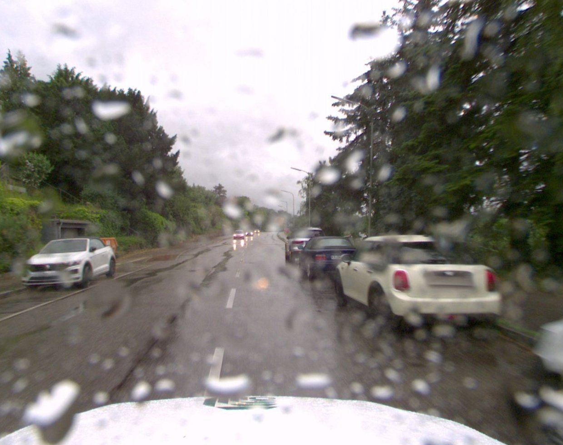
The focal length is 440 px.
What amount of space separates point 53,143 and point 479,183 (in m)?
30.1

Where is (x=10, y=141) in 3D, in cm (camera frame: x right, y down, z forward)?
(-2041, -596, 3111)

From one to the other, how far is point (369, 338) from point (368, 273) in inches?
44.3

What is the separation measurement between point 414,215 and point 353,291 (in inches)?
396

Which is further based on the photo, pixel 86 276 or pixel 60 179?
pixel 60 179

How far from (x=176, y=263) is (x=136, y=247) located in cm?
1159

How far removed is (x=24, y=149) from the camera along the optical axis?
3165 cm

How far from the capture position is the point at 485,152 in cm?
1325

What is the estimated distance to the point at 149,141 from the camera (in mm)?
36932

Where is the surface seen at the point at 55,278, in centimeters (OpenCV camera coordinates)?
(-628, 154, 1155)

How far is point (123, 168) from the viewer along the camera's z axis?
111 ft

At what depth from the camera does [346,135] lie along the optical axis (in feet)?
101

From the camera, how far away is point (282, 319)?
24.9ft

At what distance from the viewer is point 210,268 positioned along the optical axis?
17.3 metres

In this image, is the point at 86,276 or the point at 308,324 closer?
the point at 308,324

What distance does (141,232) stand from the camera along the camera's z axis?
3507 cm

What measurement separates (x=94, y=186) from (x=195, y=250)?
31.5ft

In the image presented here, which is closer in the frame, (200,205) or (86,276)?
(86,276)

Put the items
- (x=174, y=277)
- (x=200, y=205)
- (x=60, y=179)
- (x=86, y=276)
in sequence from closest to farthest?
(x=86, y=276)
(x=174, y=277)
(x=60, y=179)
(x=200, y=205)

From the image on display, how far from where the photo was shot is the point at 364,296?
757 cm

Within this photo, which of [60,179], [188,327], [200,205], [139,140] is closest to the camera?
[188,327]

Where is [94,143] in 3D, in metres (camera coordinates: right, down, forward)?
(-14.66, -6.06, 33.01)

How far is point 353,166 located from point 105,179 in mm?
18870
